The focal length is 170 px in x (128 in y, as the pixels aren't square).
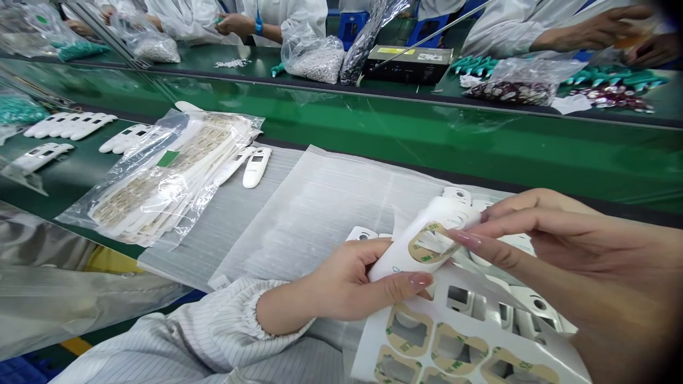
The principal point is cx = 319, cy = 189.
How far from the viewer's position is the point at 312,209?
0.986ft

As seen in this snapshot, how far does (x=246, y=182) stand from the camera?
33.9 cm

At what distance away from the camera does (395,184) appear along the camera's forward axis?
0.313 meters

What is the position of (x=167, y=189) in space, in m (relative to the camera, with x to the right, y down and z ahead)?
(-0.298, 0.000, 0.327)

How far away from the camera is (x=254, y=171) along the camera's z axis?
1.134 ft

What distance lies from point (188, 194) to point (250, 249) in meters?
0.194

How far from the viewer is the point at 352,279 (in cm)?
13.4

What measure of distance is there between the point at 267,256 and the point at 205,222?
0.148 metres

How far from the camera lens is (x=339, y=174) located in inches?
12.92

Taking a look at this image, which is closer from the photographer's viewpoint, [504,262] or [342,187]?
[504,262]

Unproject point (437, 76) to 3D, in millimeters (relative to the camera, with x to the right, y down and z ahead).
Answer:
(342, -434, 479)

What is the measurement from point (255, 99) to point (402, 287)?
1.486 meters

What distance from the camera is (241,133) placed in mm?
391

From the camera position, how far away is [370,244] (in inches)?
5.85

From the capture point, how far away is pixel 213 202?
0.325m

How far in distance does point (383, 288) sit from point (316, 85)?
27.11 inches

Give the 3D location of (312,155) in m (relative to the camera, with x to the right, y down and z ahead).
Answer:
(-0.013, -0.097, 0.351)

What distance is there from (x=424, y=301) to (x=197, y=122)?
58.5 cm

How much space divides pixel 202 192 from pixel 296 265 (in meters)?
0.251
